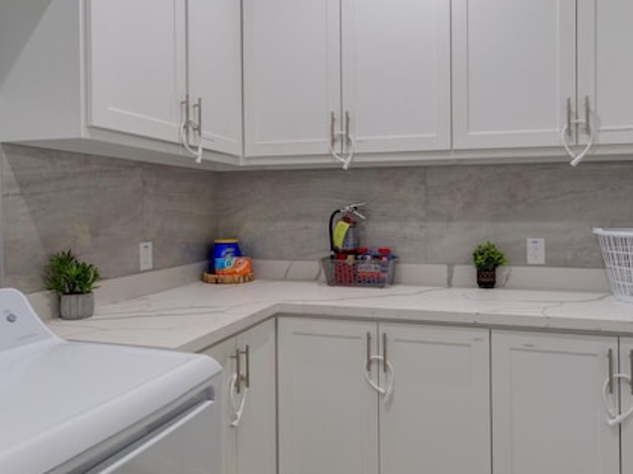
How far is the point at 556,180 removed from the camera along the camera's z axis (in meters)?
2.36

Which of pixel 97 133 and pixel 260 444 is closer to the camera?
pixel 97 133

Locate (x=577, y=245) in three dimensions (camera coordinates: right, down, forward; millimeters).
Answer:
(1033, 33, 2343)

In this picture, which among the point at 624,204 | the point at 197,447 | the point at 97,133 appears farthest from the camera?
the point at 624,204

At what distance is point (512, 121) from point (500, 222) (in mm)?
488

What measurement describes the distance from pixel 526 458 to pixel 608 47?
54.6 inches

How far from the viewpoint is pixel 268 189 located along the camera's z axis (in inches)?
106

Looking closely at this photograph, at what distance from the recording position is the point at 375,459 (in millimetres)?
2000

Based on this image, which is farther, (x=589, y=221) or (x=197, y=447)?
(x=589, y=221)

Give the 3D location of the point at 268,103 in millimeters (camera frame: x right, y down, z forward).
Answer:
(-201, -548, 2321)

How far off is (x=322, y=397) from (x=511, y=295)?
2.67 ft

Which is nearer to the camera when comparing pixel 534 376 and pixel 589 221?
pixel 534 376

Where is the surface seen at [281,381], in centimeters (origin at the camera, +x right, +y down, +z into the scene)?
(-13, 53, 207)

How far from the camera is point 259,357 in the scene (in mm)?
1904

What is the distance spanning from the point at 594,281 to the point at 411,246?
71 centimetres

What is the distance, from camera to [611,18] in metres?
1.98

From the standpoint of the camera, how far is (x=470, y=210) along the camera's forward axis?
2449mm

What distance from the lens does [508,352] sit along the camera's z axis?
1867 mm

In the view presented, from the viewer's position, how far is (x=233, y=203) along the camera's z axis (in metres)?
2.73

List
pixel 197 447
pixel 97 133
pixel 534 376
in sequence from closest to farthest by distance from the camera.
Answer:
pixel 197 447 < pixel 97 133 < pixel 534 376

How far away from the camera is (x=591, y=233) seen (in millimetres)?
2322

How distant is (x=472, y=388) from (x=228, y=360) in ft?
2.65

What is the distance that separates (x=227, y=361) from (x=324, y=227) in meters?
1.06
